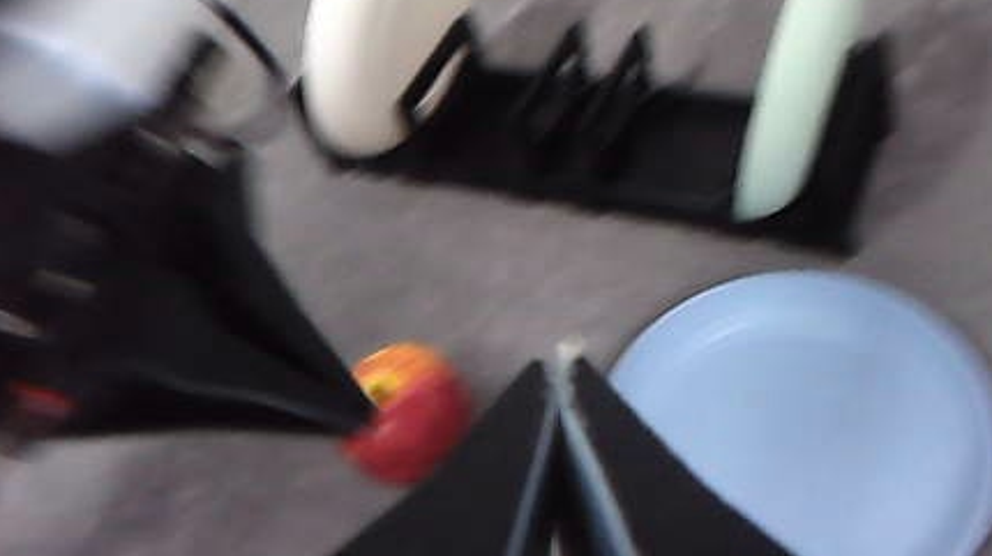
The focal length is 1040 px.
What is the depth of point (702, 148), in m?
0.691
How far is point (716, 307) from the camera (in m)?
0.591
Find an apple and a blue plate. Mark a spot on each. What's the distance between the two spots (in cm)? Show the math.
Apple: pixel (423, 407), depth ≈ 55.6 cm
Blue plate: pixel (829, 404), depth ≈ 55.2 cm
Difference in the image plane ≈ 21.6 cm
Depth difference = 55.6 - 55.2 = 0.4 cm
Distance = √(difference in the image plane² + depth difference²) = √(21.6² + 0.4²) = 21.6 cm
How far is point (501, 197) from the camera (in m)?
0.724
